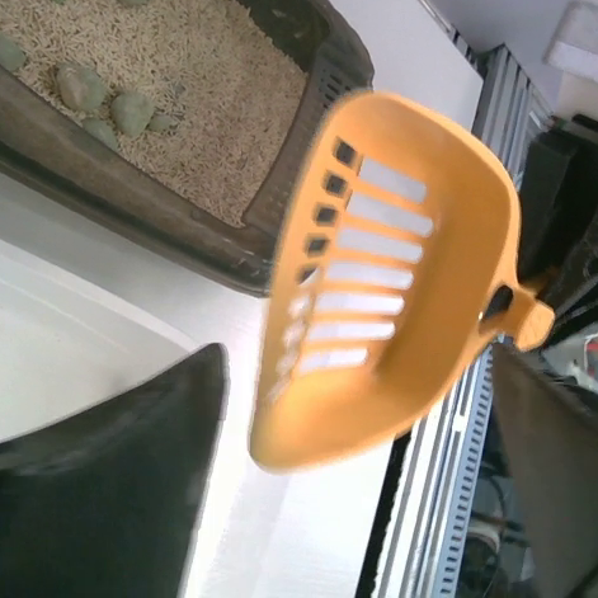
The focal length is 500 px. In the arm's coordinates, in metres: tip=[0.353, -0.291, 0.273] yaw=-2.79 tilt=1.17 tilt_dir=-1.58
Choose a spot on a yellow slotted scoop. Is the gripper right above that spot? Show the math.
Yellow slotted scoop: pixel (373, 349)
Where the gripper would land: (331, 357)
Gap right in the image ≈ 0.026 m
Gap up in the image ≈ 0.004 m
Image right, in the arm's axes = (cos(yaw), sin(yaw)) = (cos(-2.79), sin(-2.79)) = (-0.939, -0.344)
Image up, in the arm's axes = (-sin(yaw), cos(yaw)) = (0.344, -0.939)
Move = gap right · image right + gap up · image up = 0.026 · (-0.939, -0.344) + 0.004 · (0.344, -0.939) = (-0.023, -0.013) m
Goal = tip + move = (0.353, -0.291) + (-0.023, -0.013) = (0.330, -0.304) m
Distance to move = √((-0.023)² + (-0.013)²) = 0.026 m
Lined up (within 0.02 m)? 0.026 ≥ 0.02, so no
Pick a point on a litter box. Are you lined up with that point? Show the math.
Litter box: pixel (6, 125)
Where the gripper would land: (331, 357)
Gap right in the image ≈ -0.085 m
Gap up in the image ≈ 0.120 m
Image right, in the arm's axes = (cos(yaw), sin(yaw)) = (cos(-2.79), sin(-2.79)) = (-0.939, -0.344)
Image up, in the arm's axes = (-sin(yaw), cos(yaw)) = (0.344, -0.939)
Move = gap right · image right + gap up · image up = -0.085 · (-0.939, -0.344) + 0.120 · (0.344, -0.939) = (0.121, -0.083) m
Goal = tip + move = (0.353, -0.291) + (0.121, -0.083) = (0.474, -0.374) m
Distance to move = √(0.121² + (-0.083)²) = 0.147 m
Lined up (within 0.02 m)? 0.147 ≥ 0.02, so no
